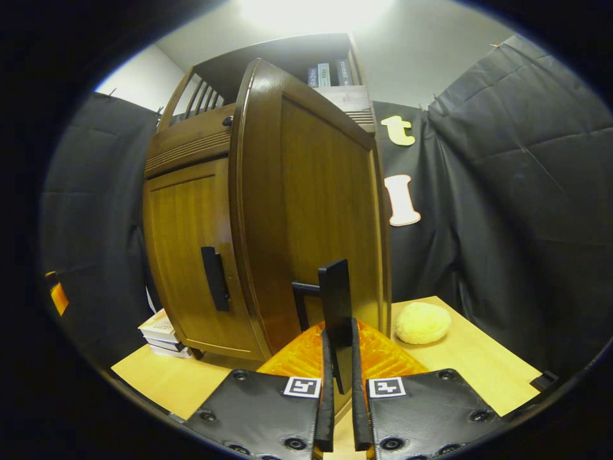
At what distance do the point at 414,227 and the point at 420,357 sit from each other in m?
0.84

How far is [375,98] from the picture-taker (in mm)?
1169

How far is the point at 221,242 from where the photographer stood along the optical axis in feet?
1.24

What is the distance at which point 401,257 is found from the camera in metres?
1.08

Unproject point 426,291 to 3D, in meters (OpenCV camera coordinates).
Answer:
(0.728, 0.439, 1.065)

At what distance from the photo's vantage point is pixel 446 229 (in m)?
0.97

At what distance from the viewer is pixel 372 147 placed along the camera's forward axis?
332 mm

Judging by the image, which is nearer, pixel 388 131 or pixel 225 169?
pixel 225 169

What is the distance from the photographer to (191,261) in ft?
1.29

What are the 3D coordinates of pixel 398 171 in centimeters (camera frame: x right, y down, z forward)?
(52.8, -39.7, 107.5)

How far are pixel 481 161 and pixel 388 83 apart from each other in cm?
109.7

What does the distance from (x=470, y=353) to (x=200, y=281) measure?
720 mm

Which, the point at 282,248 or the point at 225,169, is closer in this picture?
the point at 282,248

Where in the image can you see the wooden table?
[482,370]

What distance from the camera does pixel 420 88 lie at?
1.07m

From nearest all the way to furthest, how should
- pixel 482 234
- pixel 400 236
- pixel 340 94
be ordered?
pixel 340 94, pixel 482 234, pixel 400 236

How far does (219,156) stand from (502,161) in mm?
973

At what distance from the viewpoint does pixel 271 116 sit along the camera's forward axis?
0.490ft
